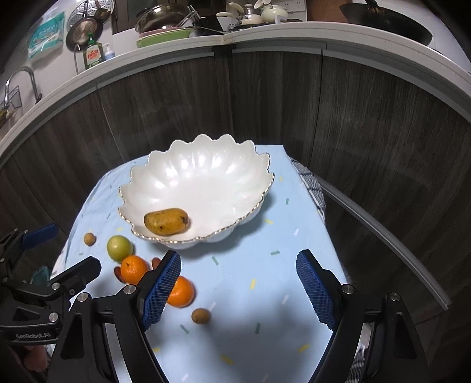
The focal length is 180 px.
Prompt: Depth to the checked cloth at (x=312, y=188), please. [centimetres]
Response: 35.0 cm

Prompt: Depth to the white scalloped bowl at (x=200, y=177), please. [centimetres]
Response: 39.1 cm

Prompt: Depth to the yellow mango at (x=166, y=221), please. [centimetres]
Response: 26.1 cm

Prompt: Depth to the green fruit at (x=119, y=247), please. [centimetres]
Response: 24.0 cm

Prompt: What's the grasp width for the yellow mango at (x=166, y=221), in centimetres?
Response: 4.3 cm

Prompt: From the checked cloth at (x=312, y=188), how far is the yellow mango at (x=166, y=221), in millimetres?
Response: 282 mm

